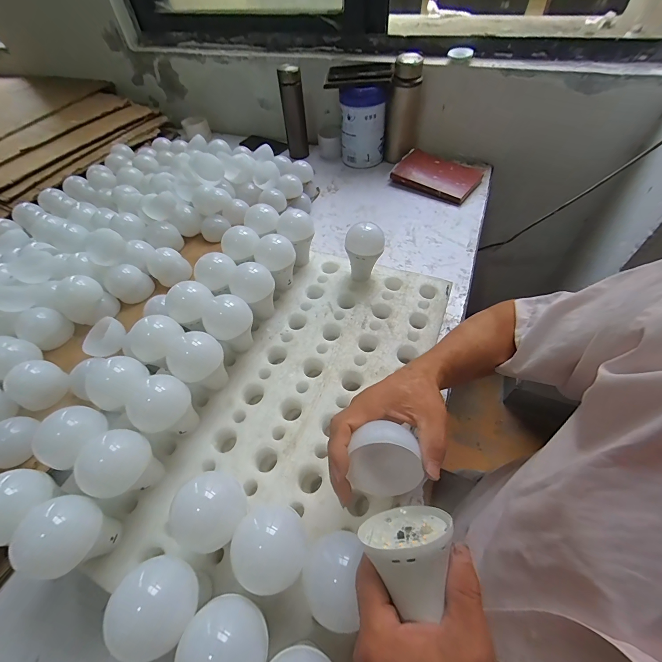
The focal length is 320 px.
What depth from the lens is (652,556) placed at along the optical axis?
179mm

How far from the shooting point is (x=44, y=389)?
46.6 cm

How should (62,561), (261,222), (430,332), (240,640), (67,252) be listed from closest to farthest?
(240,640), (62,561), (430,332), (261,222), (67,252)

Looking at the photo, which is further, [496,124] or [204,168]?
[496,124]

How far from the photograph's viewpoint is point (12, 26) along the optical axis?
116.8 centimetres

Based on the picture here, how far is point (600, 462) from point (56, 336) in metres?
0.737

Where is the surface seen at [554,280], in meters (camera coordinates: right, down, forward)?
(0.768, -0.172, 1.090)

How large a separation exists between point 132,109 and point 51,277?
33.76 inches

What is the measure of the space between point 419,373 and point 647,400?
0.158m

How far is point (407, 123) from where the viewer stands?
876 mm

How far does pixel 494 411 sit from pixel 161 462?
1190 millimetres

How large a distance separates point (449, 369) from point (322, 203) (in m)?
0.653

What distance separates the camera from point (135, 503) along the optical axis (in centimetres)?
37.7

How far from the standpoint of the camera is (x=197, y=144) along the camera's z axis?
882 millimetres

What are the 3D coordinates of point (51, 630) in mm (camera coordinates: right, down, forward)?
(-325, 347, 369)

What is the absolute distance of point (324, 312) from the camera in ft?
1.724

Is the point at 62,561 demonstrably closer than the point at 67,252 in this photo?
Yes

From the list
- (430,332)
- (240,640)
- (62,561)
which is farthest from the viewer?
(430,332)

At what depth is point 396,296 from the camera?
0.538 m

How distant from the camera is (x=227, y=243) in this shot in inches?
20.75

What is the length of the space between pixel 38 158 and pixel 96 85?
0.510 meters

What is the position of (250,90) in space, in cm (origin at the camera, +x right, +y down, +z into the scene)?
(-26.4, -78.2, 103.5)

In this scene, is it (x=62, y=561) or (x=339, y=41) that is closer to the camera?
(x=62, y=561)
